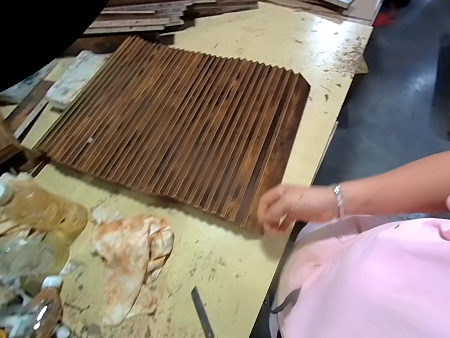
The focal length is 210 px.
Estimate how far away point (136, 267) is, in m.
0.412
